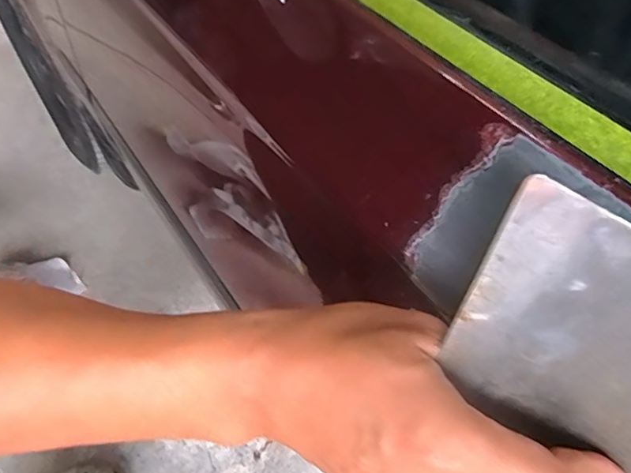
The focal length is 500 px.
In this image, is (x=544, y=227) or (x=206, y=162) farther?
(x=206, y=162)

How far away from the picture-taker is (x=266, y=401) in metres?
0.20

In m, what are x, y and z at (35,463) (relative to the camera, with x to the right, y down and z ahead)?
(-0.507, 0.415, 0.940)

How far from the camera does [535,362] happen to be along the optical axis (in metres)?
0.17

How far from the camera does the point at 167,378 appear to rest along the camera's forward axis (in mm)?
201

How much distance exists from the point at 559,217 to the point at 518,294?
3.0 centimetres

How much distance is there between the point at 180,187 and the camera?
2.858 feet

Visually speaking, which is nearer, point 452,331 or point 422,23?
point 452,331

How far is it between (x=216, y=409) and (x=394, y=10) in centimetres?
22.5

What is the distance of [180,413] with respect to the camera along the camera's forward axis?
0.670ft

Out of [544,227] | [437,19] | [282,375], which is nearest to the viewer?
[544,227]

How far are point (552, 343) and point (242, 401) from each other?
120mm

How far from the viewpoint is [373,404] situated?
17.4cm

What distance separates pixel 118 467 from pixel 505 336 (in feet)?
3.19

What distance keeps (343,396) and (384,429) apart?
19 mm

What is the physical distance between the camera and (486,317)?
0.17m

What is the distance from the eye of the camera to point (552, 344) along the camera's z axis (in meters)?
0.17

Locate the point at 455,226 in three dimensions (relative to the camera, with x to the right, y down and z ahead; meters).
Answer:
(0.069, -0.005, 0.244)

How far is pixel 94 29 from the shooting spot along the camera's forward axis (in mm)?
979

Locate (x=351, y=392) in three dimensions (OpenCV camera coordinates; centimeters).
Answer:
(1.3, 5.7, 18.0)

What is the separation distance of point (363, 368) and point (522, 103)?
0.14 metres

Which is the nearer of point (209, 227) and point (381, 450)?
point (381, 450)

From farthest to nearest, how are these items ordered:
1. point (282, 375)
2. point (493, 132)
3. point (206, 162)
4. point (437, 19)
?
point (206, 162)
point (437, 19)
point (493, 132)
point (282, 375)
